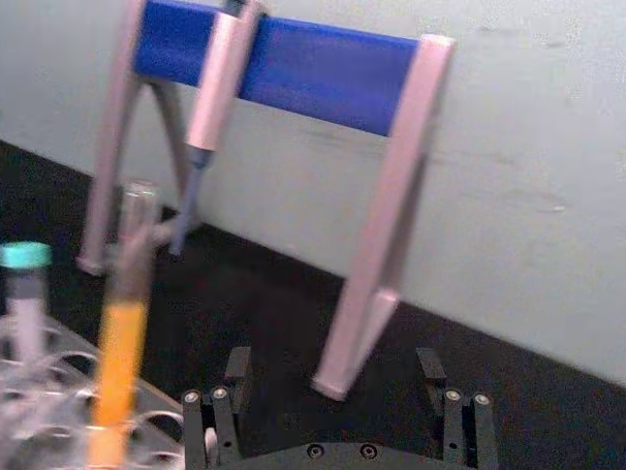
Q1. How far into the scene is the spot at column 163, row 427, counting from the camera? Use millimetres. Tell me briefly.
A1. Depth: 282 millimetres.

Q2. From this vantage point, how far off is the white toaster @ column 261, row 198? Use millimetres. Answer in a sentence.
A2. I can't find the white toaster in this picture.

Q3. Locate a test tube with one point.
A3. column 122, row 345

